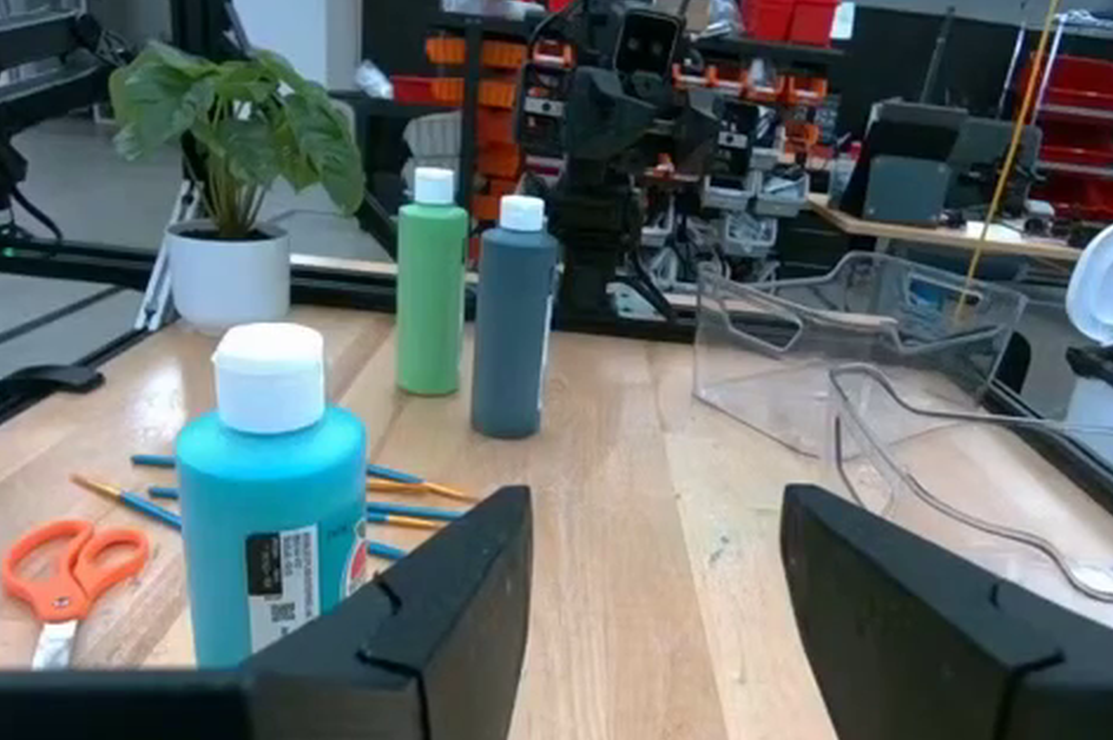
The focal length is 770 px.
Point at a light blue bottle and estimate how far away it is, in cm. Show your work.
Pixel: (272, 522)
Edges: (180, 496), (366, 496)
Size in the image = 366 - 180 = 186 px
Physical size ≈ 4.7 cm
Distance = focal length · physical size / size in the image = 770 · 4.7 / 186 = 19.5 cm
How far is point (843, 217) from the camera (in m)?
2.304
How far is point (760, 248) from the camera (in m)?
2.383
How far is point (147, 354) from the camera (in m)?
0.595
